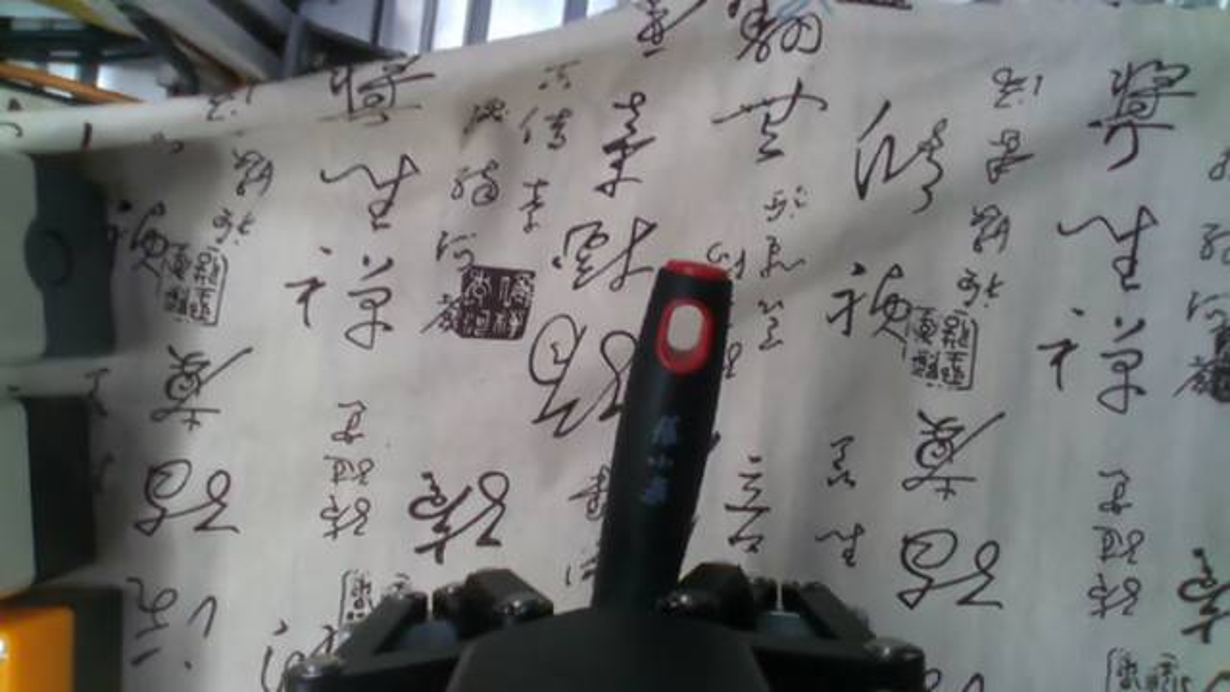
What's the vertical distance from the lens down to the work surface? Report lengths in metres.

around 0.351 meters

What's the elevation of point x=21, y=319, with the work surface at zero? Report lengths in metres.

around 0.052 meters

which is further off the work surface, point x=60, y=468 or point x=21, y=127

point x=21, y=127

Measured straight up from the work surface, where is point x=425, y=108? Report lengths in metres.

around 0.021 meters

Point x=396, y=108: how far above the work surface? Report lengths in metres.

around 0.026 meters

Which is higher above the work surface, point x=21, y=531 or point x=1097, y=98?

point x=21, y=531

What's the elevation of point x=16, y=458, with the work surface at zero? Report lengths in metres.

around 0.040 meters

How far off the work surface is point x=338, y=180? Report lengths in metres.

around 0.000 meters

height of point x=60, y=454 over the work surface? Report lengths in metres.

around 0.016 meters

